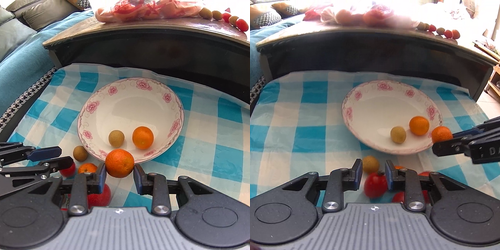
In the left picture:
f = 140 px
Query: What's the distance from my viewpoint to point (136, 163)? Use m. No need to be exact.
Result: Roughly 0.19 metres from the viewpoint.
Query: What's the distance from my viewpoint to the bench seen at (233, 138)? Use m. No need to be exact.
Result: Roughly 0.20 metres from the viewpoint.
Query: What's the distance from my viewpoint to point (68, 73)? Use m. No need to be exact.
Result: Roughly 0.37 metres from the viewpoint.
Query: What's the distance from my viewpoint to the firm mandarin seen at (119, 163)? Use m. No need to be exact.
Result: Roughly 0.13 metres from the viewpoint.
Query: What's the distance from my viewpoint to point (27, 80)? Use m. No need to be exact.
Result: Roughly 0.33 metres from the viewpoint.
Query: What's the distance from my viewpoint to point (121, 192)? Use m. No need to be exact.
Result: Roughly 0.20 metres from the viewpoint.
